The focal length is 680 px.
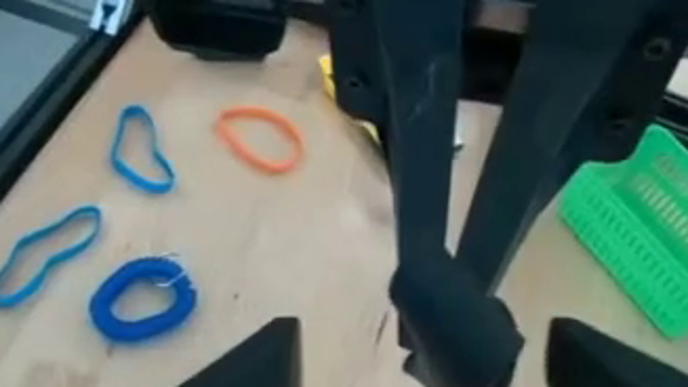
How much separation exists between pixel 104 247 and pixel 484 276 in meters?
0.326

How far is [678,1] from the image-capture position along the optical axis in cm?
12.4

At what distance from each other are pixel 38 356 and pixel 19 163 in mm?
136

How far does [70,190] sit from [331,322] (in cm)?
17.6

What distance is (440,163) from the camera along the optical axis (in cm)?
12.1

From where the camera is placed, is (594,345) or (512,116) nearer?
(594,345)

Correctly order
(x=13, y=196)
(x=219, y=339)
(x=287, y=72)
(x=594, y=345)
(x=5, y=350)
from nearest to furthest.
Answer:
(x=594, y=345)
(x=5, y=350)
(x=219, y=339)
(x=13, y=196)
(x=287, y=72)

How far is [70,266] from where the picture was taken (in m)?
0.382

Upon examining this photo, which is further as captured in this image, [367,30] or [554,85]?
[367,30]

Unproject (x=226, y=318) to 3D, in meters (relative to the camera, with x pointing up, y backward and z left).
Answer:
(-0.070, -0.384, 0.066)

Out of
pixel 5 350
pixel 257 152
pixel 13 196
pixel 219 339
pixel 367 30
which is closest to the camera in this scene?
pixel 367 30

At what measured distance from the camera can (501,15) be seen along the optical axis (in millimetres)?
152

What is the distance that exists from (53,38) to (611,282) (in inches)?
62.45

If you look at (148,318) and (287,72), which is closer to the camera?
(148,318)

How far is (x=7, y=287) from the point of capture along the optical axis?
1.195ft

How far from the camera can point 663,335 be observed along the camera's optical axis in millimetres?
463

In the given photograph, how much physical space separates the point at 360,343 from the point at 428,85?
28.9 centimetres

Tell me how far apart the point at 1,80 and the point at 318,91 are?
129.0cm

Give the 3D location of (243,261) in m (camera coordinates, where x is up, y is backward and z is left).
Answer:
(-0.042, -0.414, 0.060)

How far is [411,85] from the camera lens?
0.128 metres

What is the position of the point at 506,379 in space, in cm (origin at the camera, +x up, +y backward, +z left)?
(-2.5, -8.9, -2.2)

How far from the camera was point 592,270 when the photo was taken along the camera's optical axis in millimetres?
488

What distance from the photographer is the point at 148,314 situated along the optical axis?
1.223 feet
